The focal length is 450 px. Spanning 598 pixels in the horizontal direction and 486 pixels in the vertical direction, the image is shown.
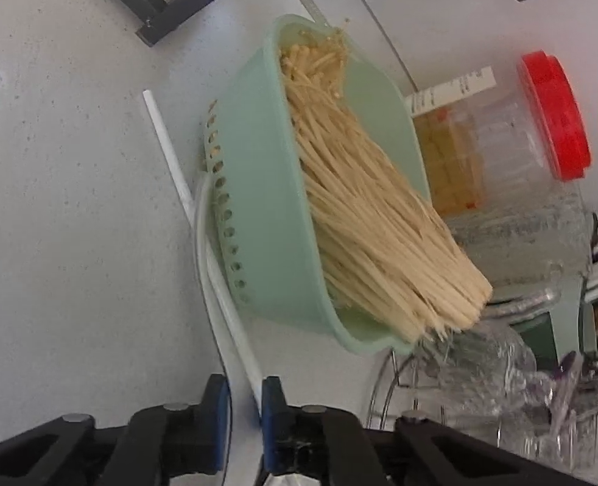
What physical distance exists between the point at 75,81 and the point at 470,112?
0.226 metres

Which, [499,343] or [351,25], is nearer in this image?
[499,343]

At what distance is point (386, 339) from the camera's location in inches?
6.88

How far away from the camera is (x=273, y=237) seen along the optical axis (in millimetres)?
152

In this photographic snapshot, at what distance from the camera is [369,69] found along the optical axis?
22.6 cm

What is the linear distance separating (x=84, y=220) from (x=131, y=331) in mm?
43

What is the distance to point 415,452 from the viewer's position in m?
0.080

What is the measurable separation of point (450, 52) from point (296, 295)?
0.887 feet

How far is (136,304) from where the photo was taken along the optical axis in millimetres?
158

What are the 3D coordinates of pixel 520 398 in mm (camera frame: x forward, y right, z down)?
(254, 144, 94)

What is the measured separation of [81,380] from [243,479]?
9.1 cm

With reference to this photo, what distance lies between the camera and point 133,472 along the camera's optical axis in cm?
6.6

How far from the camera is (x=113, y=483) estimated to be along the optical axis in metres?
0.063

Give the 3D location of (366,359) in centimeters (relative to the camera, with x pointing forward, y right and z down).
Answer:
(29.0, 4.5, 7.5)

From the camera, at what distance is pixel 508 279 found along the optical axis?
319mm

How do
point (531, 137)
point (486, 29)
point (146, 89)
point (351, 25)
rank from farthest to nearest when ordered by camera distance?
point (351, 25) > point (486, 29) > point (531, 137) > point (146, 89)

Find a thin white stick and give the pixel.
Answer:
(173,160)

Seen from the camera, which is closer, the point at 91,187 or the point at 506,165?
the point at 91,187
